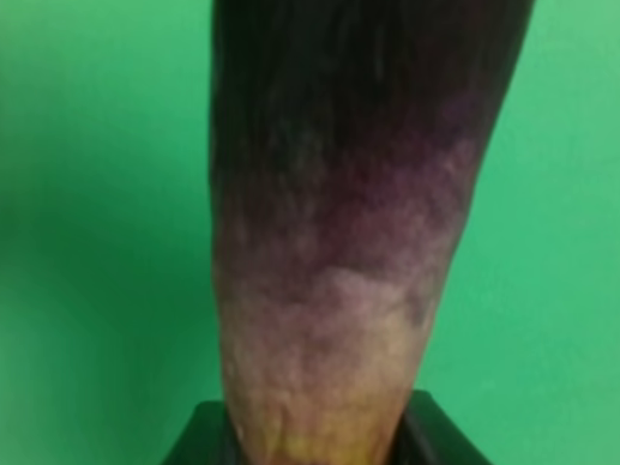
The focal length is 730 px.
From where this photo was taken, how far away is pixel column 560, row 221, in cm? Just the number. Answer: 34.5
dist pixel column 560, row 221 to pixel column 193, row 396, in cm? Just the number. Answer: 18.7
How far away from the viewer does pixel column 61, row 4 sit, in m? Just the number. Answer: 0.306
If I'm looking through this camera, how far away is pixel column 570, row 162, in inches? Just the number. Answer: 13.5
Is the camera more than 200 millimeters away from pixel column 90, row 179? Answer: Yep.
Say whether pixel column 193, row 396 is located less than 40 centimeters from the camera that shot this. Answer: Yep.
